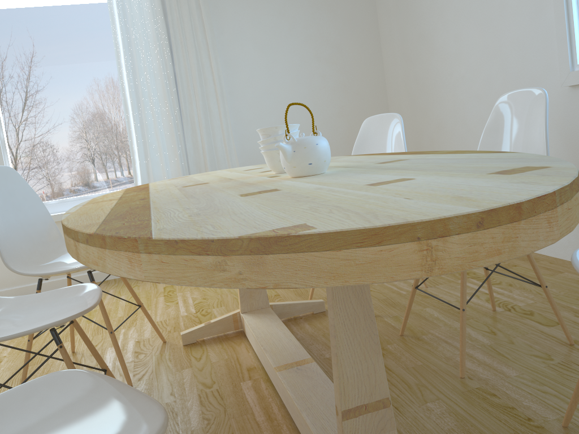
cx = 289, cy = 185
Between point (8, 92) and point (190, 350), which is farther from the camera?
point (8, 92)

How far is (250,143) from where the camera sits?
394 cm

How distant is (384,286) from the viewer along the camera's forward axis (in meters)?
2.63

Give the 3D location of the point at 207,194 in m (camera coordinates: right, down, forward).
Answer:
(-0.21, 0.02, 1.28)

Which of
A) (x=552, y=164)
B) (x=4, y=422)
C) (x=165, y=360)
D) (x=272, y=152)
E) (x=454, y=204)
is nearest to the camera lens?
(x=454, y=204)

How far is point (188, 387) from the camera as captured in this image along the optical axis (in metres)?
1.81

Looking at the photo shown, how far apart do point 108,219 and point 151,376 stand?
1159mm

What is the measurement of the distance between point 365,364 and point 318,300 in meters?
1.36

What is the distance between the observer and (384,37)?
13.5ft

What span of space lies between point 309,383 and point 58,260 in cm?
127

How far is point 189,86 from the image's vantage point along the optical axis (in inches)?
146

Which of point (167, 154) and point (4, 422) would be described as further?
point (167, 154)

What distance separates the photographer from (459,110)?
10.9ft

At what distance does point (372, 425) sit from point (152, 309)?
2.01 meters

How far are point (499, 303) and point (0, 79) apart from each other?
3.48 meters

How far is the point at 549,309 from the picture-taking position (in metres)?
2.04

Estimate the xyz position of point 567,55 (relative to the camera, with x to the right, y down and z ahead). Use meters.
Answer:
(1.32, -0.62, 2.37)

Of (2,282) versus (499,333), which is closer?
(499,333)

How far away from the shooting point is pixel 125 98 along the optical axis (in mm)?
3648

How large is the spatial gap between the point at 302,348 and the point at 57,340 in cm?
83

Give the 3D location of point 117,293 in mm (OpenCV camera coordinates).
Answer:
(-1127, 707, 3286)

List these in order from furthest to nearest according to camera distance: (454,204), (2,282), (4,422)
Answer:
(2,282)
(4,422)
(454,204)

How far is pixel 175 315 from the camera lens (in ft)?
8.74
